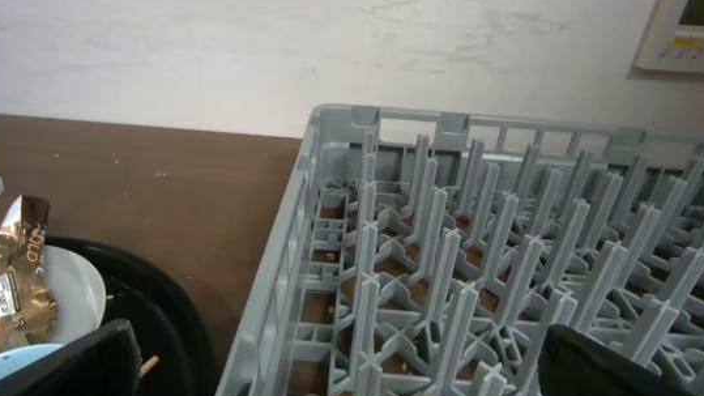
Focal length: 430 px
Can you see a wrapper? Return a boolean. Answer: True
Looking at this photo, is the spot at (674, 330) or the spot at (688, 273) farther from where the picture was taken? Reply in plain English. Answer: The spot at (674, 330) is deeper.
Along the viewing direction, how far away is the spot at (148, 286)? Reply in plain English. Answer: That's 32.4 centimeters.
